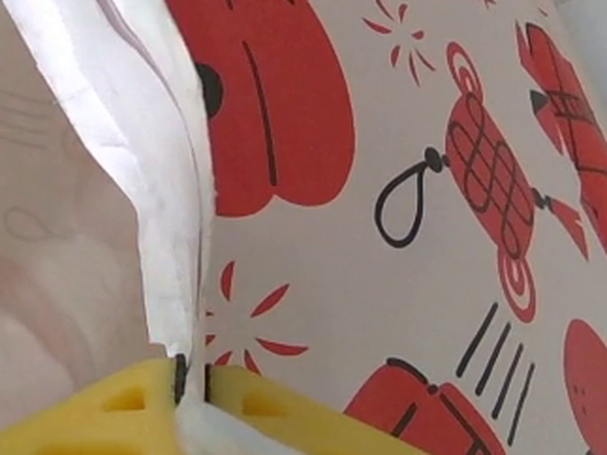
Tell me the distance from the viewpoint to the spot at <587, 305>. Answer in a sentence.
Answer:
The spot at <587, 305> sits about 198 mm away.
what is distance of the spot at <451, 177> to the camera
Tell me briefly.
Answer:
165 mm, roughly.
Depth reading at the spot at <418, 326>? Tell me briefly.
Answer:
About 142 mm.
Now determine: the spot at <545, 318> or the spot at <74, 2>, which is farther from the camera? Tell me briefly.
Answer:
The spot at <545, 318>, by depth.
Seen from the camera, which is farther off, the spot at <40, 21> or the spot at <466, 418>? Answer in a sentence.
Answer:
That would be the spot at <466, 418>.
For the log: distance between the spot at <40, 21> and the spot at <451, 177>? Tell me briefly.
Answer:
About 99 mm, straight-line.
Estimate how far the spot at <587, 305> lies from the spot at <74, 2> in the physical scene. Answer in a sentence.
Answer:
It's about 153 mm.
